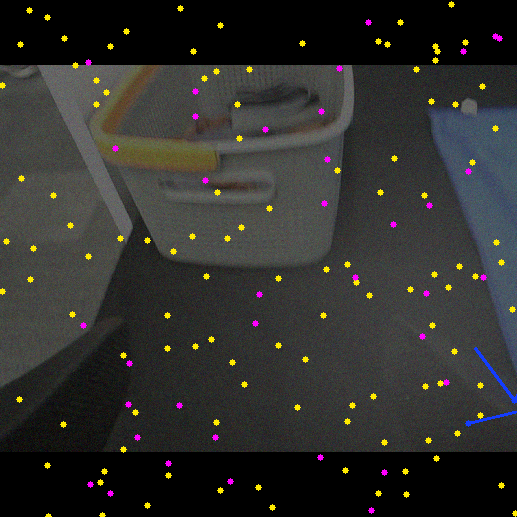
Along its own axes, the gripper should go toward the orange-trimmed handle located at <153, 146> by 9 cm left and 2 cm up.
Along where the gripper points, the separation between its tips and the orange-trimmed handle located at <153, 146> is 27 cm.
